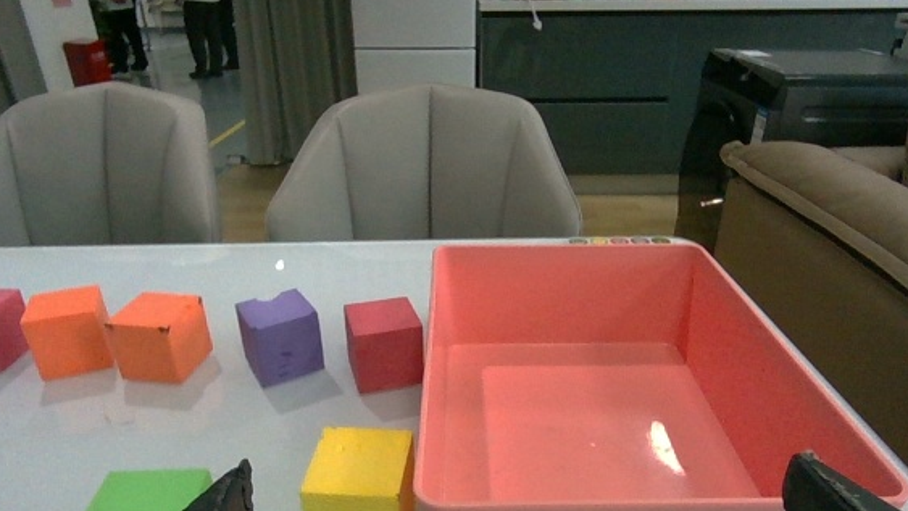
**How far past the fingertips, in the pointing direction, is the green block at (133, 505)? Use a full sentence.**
The approach depth from the fingertips to the green block at (133, 505) is about 19.0 cm.

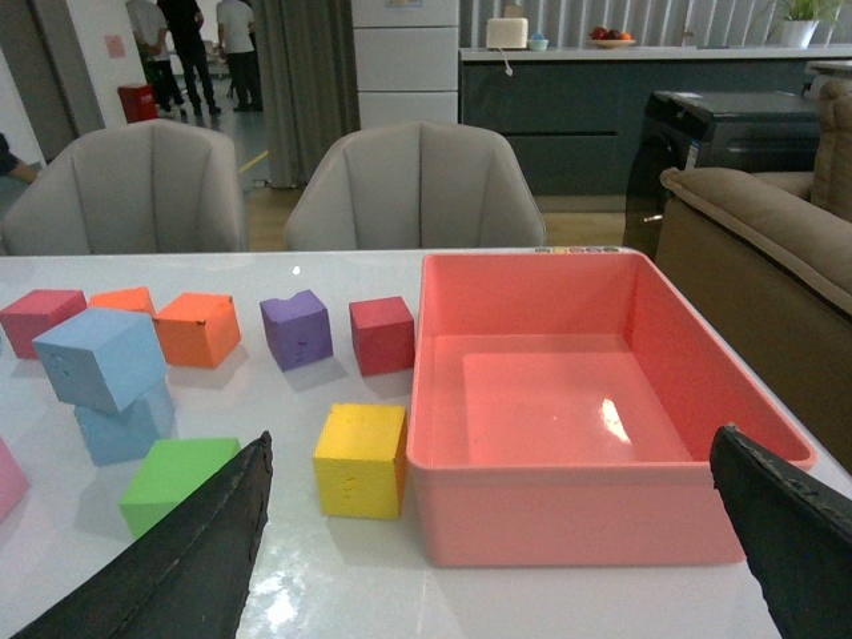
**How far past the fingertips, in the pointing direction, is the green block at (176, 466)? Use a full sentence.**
The approach depth from the fingertips to the green block at (176, 466) is about 19.5 cm.

